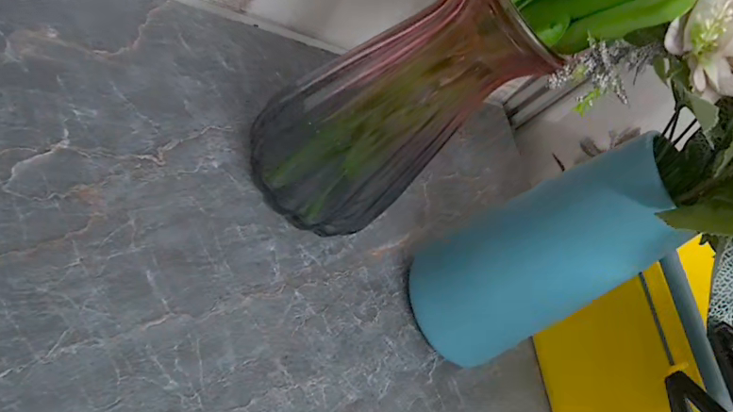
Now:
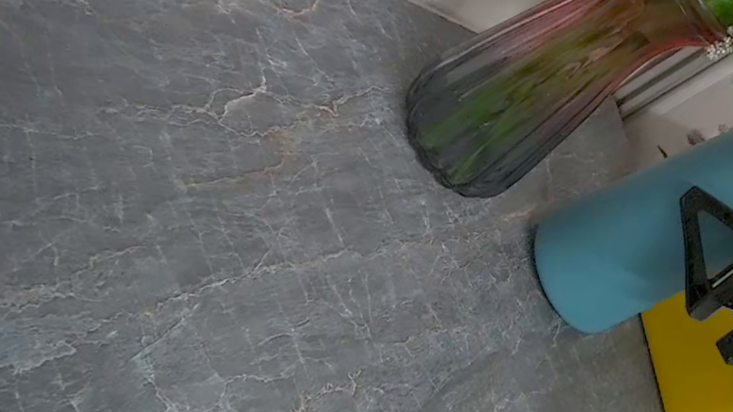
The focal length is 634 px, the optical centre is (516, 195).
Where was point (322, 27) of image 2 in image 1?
[144, 67]
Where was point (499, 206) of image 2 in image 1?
[365, 240]
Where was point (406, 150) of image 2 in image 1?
[251, 193]
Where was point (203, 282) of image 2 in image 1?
out of view
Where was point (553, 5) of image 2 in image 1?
[392, 36]
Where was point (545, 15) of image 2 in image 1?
[384, 47]
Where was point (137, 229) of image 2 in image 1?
out of view
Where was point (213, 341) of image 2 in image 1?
out of view
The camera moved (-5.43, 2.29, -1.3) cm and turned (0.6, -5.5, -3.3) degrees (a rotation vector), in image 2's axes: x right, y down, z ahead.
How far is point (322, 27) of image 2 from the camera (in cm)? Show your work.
In image 1: (144, 67)
Lens distortion: small, but non-square pixels can throw off triangulation
Depth by eye ≈ 41.6 cm
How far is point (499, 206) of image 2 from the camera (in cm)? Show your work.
In image 1: (365, 240)
Lens distortion: small
Corrected for the turn = (365, 240) rotated by (-0.6, 5.5, 3.3) degrees = (425, 239)
Shift in x = 425 − 499 = -74 px
Pixels from centre = 425 − 516 = -91 px
Depth = (focal length × move right − pixels from centre × move ahead) / shift = (634 × (-5.43) − (-91) × (-1.3)) / (-74) = (-3442.62 − 118.3) / (-74) = -3560.92 / (-74) = 48.1 cm
